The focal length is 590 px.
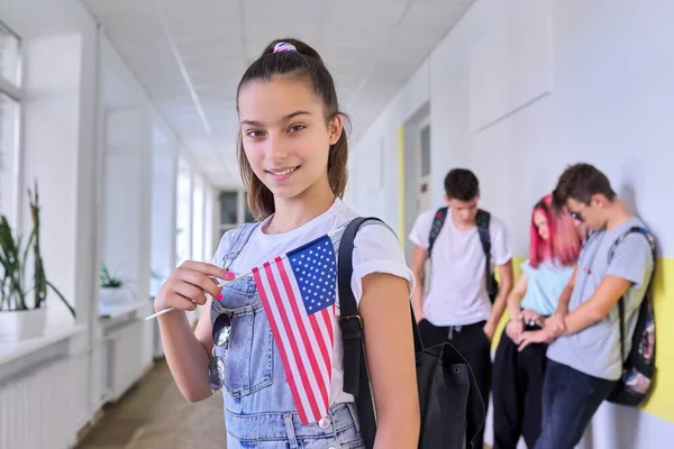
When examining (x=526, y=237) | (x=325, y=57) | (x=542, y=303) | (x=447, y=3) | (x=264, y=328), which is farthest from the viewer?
(x=325, y=57)

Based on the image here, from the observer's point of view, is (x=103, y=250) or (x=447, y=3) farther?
(x=103, y=250)

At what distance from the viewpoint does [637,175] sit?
2.32 meters

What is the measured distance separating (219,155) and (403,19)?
6942mm

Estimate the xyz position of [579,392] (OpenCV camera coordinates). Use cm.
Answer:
(92, 64, 224)

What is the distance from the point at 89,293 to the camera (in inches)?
171

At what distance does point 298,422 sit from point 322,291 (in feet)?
0.65

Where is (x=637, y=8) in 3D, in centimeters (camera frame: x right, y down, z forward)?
(118, -85, 232)

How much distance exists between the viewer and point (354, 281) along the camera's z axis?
0.88 meters

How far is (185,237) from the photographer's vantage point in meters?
11.3

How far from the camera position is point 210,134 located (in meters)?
8.78

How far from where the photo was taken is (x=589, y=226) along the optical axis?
2355mm

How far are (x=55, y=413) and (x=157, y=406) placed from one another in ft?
6.37

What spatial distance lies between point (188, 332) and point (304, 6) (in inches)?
140

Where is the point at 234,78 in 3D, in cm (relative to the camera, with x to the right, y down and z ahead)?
(-102, -145, 586)

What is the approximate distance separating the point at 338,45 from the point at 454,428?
4425mm

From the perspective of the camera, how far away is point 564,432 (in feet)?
7.44

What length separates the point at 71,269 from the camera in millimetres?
3932

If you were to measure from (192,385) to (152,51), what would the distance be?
4.61 m

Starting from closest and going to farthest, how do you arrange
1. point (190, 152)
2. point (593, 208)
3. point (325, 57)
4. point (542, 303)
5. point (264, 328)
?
1. point (264, 328)
2. point (593, 208)
3. point (542, 303)
4. point (325, 57)
5. point (190, 152)

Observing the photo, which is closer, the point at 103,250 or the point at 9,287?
the point at 9,287

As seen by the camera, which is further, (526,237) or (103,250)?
(103,250)

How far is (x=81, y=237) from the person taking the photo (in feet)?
13.4
